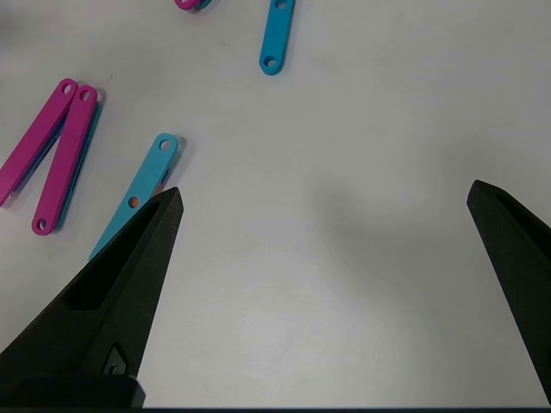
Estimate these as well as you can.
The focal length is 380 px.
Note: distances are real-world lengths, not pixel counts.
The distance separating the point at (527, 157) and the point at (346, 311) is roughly 16.0 cm.
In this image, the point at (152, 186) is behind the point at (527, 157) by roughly 5.0 cm.
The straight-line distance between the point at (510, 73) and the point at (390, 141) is 9.6 cm.
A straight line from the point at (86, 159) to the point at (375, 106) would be 23.9 cm long.
